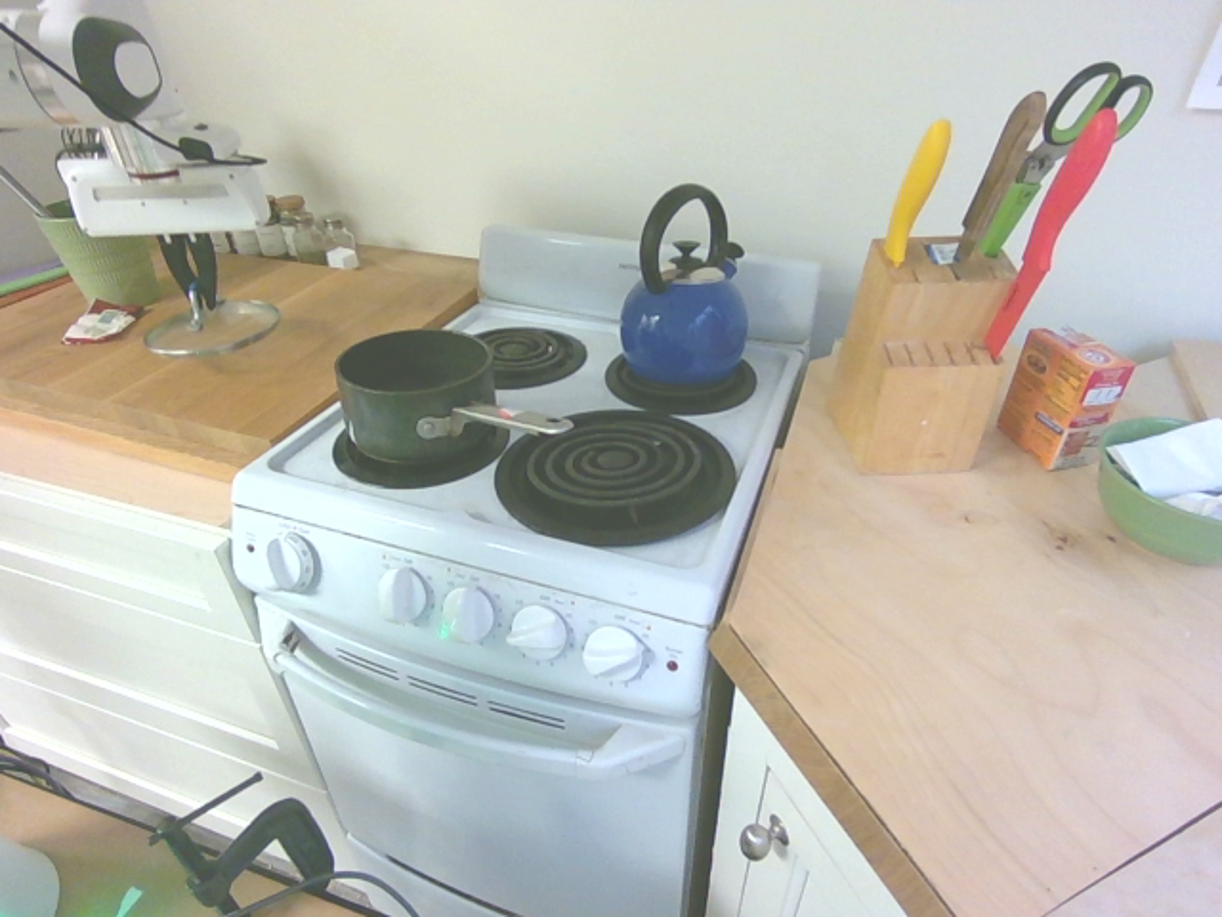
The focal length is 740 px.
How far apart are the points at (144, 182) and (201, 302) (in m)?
0.144
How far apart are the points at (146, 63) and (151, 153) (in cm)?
9.5
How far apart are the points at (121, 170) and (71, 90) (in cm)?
15.8
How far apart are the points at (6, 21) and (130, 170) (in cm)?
16.9
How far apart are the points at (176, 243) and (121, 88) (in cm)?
20.8
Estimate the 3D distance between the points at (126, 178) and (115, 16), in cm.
16.8
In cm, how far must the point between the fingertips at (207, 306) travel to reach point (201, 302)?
1.1
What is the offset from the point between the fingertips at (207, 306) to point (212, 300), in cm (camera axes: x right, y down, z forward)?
1.2, -0.5, -1.0
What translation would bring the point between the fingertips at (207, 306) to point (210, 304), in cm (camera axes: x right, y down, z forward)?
1.1, 0.0, -1.2
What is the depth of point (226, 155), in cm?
78.5
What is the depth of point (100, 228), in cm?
82.3
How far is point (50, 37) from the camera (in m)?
0.627
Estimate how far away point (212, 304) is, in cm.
89.3
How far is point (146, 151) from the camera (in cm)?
76.1
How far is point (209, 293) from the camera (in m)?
0.882
